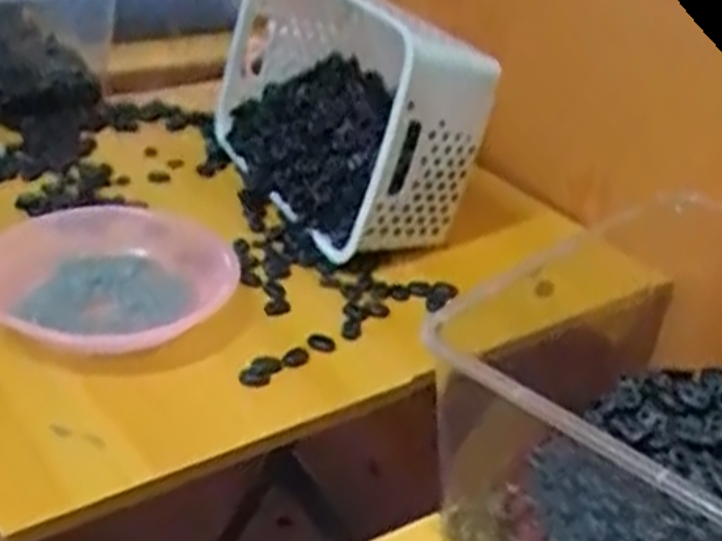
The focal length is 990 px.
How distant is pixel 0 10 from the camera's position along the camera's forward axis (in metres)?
1.122

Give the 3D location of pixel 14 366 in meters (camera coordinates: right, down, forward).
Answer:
(-0.232, 0.065, 0.664)

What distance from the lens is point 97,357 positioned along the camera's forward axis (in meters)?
0.685

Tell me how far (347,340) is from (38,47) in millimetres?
646

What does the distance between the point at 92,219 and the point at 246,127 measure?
0.197 m

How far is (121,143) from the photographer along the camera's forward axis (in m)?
0.995

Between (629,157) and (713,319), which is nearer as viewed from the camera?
(713,319)

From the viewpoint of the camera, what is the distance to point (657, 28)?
109.1 cm

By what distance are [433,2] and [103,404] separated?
67.5cm

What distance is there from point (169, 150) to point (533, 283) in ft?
1.378

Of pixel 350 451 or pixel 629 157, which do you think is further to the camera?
pixel 350 451

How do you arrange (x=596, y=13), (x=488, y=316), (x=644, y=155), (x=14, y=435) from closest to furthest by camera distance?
(x=14, y=435) < (x=488, y=316) < (x=596, y=13) < (x=644, y=155)

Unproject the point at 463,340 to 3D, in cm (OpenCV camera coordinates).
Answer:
(8.1, 5.5, 77.9)

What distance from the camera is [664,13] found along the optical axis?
1082 mm

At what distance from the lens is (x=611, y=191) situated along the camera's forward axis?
120.4cm

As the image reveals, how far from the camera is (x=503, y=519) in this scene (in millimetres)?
579

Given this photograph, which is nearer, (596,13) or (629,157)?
(596,13)

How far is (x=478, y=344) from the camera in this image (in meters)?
0.789

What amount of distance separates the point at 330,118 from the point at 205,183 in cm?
13.5

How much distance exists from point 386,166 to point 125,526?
1.582 ft

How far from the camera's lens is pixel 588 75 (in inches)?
44.22

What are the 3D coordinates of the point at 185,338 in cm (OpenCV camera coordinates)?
(-13.0, 5.0, 73.2)

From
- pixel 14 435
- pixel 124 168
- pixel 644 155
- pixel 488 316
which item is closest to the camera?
pixel 14 435
